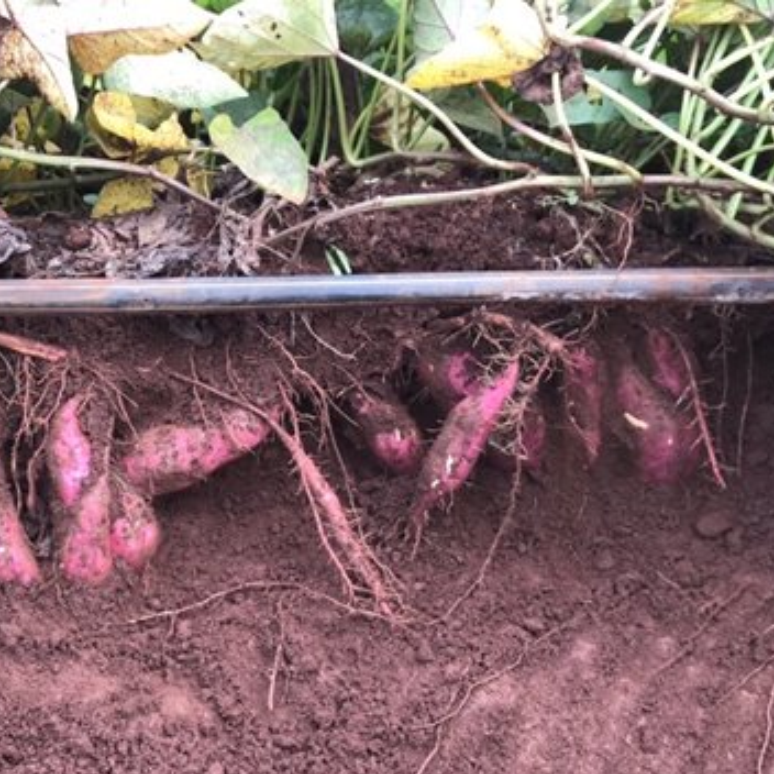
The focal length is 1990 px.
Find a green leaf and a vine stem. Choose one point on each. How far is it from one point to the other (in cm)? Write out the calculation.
Green leaf: at (174, 80), depth ≈ 152.9 cm
Vine stem: at (513, 190), depth ≈ 152.4 cm
Difference across the image ≈ 27.4 cm
Depth difference = 152.9 - 152.4 = 0.5 cm
Distance = √(difference across the image² + depth difference²) = √(27.4² + 0.5²) = 27.4 cm
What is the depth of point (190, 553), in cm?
164.1
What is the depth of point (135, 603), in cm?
159.3
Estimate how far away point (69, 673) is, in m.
1.545
